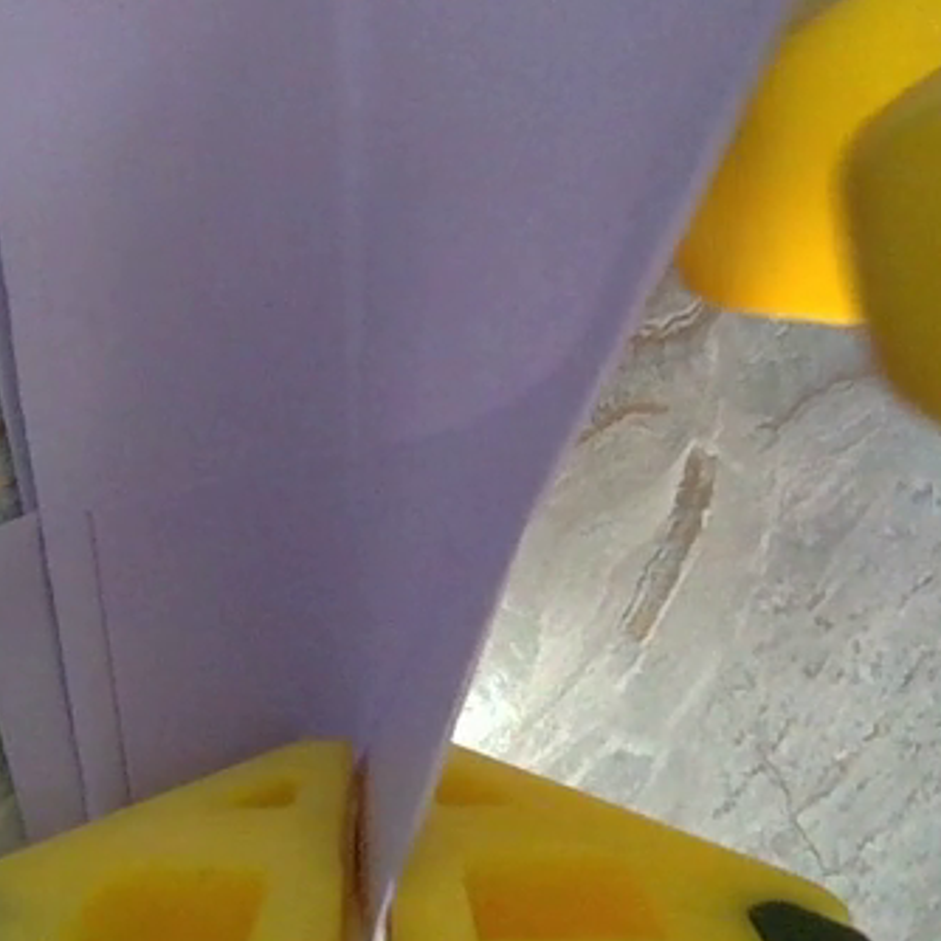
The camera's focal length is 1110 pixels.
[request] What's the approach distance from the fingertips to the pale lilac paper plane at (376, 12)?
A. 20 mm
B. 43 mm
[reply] B
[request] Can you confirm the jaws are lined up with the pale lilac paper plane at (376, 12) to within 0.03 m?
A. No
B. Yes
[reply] A
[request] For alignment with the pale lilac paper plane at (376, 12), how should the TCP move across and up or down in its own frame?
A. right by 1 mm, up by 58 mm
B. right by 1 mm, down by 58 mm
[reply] A
